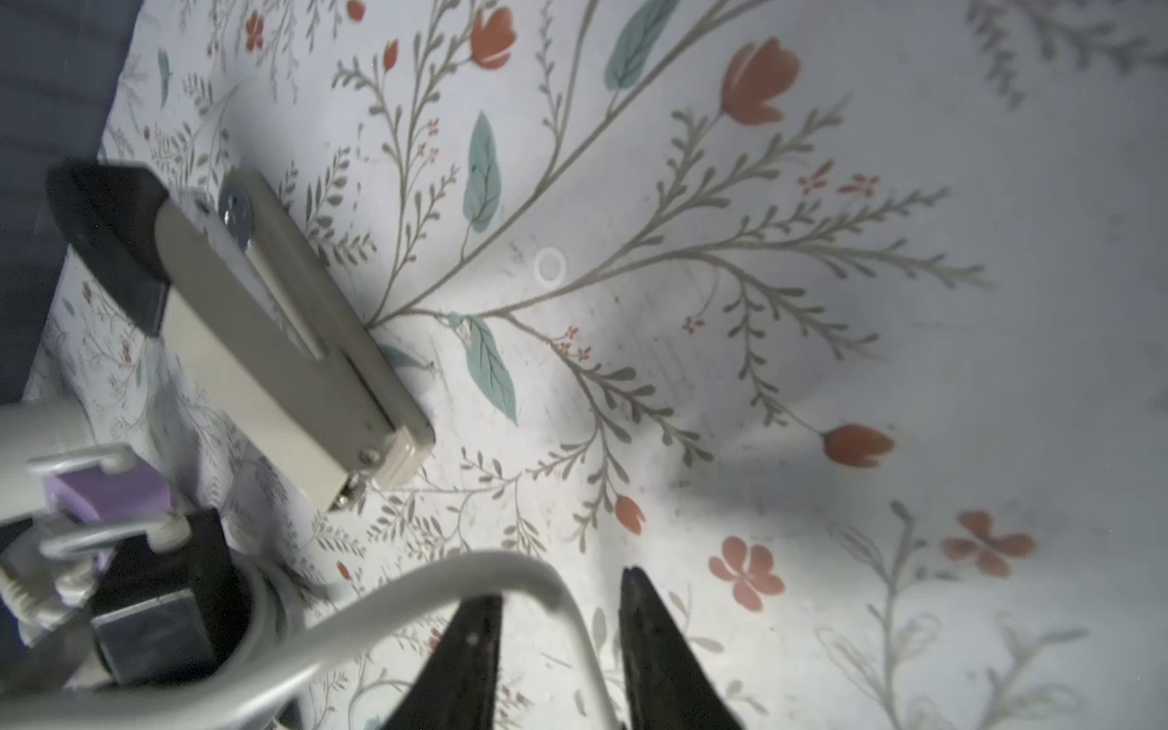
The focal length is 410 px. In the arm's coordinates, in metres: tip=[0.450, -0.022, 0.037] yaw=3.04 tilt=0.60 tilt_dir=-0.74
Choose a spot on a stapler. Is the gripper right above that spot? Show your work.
Stapler: at (241, 302)
Spot straight below the gripper: (613, 536)
Gap right in the picture ≈ -0.121 m
Gap up in the picture ≈ 0.061 m
Picture right, in the arm's axes = (cos(yaw), sin(yaw)) = (cos(3.04), sin(3.04)) = (-0.995, 0.101)
Picture up, in the arm's axes = (-sin(yaw), cos(yaw)) = (-0.101, -0.995)
Move = gap right × picture right + gap up × picture up = -0.121 × (-0.995, 0.101) + 0.061 × (-0.101, -0.995) = (0.114, -0.073) m
Target = tip + move = (0.450, -0.022) + (0.114, -0.073) = (0.564, -0.095) m
Length of the move = √(0.114² + (-0.073)²) = 0.135 m
Lined up (within 0.02 m)? 0.135 ≥ 0.02, so no
